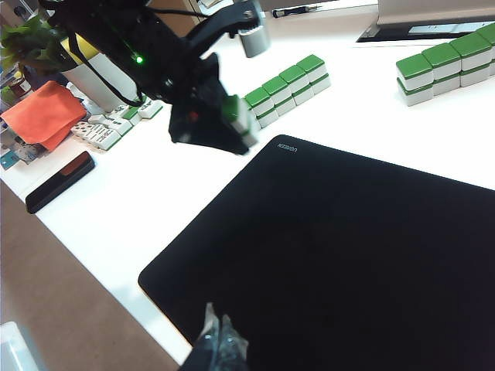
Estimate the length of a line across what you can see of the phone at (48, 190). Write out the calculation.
Real span: about 15.4 cm
Edges: (26, 208), (90, 158)
Span in pixels = sqrt((90 - 26)^2 + (208 - 158)^2) = 81 px
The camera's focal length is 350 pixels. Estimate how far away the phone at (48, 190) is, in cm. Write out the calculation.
Depth = focal length * real span / span in pixels = 350 * 15.4 / 81 = 66.5 cm
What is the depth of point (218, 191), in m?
0.500
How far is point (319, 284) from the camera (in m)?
0.334
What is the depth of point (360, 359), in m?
0.278
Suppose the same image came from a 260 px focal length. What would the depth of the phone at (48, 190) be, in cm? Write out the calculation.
Depth = focal length * real span / span in pixels = 260 * 15.4 / 81 = 49.4 cm
